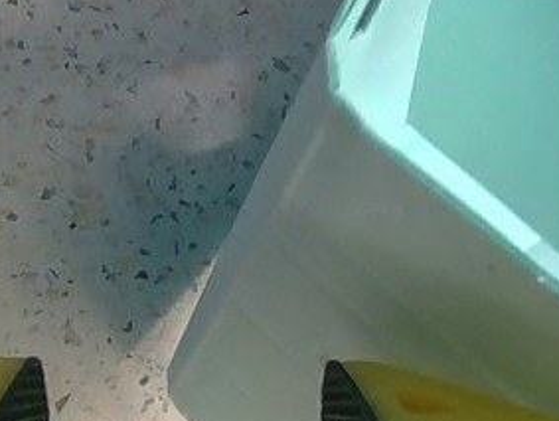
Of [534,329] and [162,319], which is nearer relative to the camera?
[534,329]

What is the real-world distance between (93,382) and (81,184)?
4.1 centimetres

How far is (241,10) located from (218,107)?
0.027 meters

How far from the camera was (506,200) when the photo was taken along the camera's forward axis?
0.378 ft

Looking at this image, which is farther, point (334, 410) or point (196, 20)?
point (196, 20)

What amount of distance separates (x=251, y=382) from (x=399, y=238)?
5.2 centimetres

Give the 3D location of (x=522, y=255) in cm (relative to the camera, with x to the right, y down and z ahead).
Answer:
(2.3, 0.4, 7.8)

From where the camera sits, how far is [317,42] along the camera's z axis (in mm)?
197

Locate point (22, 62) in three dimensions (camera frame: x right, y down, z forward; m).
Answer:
(-0.056, -0.032, 0.159)

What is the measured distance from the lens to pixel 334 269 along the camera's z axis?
96 millimetres

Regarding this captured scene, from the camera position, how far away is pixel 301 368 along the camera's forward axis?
4.54 inches

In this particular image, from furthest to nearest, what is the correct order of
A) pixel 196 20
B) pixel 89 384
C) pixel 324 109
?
pixel 196 20, pixel 89 384, pixel 324 109

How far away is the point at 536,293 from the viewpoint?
79 millimetres

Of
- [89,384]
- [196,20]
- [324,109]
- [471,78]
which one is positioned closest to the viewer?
[324,109]

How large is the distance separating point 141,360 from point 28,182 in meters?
0.044

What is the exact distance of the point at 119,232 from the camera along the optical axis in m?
0.164

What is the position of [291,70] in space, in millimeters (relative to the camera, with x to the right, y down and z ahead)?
(3, -35, 192)

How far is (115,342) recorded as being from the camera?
16.0 cm

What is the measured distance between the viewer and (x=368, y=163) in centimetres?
8.2

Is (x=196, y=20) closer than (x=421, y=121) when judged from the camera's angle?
No

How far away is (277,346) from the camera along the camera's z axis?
0.116m

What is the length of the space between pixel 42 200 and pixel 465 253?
0.335ft

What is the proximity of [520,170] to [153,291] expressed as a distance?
0.084 meters
